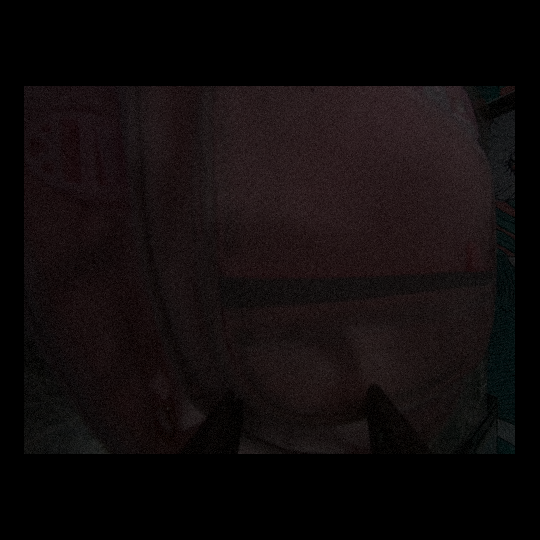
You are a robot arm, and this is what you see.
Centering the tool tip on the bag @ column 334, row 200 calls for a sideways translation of 0.6in to the right.
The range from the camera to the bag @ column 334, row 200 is 3.5in.
